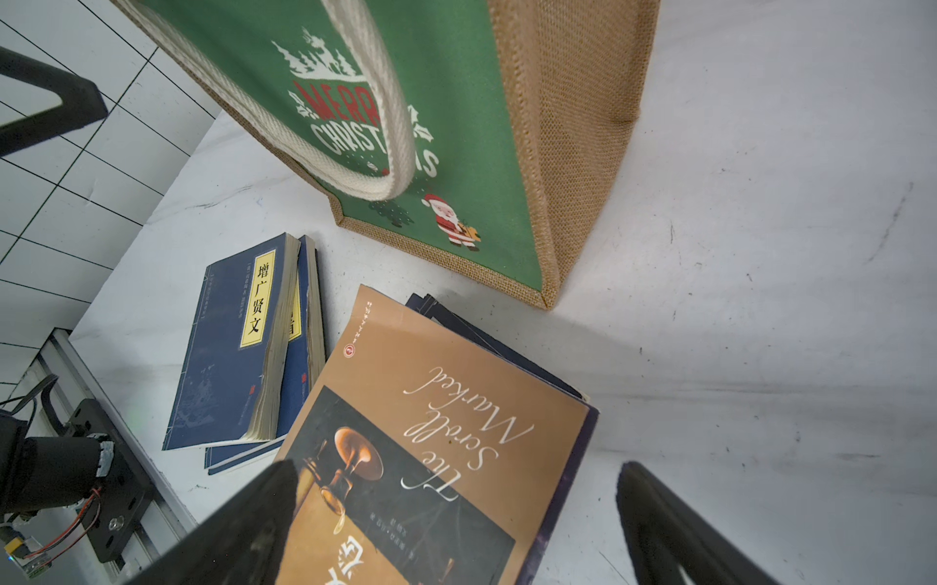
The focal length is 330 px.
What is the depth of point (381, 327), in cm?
20.4
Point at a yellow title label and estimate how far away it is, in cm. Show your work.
Pixel: (261, 281)
Opposite edges: (250, 345), (267, 252)
Apparent span = sqrt((267 - 250)**2 + (345 - 252)**2) = 95 px
Real span ~ 9.0 cm
Distance = focal length * real span / apparent span = 330 * 9.0 / 95 = 31.3 cm
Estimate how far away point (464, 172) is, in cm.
18.4
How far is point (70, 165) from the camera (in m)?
0.48
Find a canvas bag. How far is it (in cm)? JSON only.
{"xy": [454, 114], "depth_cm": 15.0}
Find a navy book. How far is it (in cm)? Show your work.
Pixel: (226, 407)
Opposite edges: (218, 444), (244, 251)
Apparent span = sqrt((244 - 218)**2 + (444 - 251)**2) = 195 px
Real span ~ 18.3 cm
Distance = focal length * real span / apparent span = 330 * 18.3 / 195 = 31.0 cm
